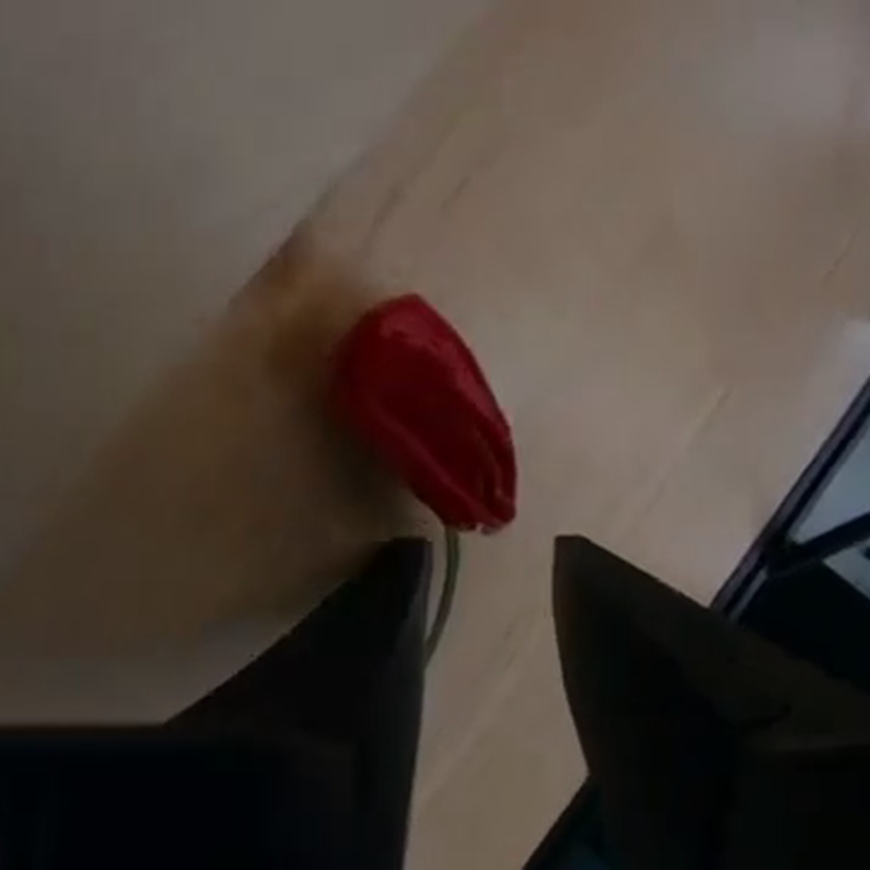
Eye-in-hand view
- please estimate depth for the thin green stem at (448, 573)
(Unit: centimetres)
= 10.5
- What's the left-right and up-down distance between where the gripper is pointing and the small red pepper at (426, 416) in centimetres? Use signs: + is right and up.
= (-0.9, +3.0)
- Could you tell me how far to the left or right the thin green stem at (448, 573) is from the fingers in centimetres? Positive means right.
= -0.5
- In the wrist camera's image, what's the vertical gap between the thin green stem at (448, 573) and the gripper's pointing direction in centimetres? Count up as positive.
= +0.3
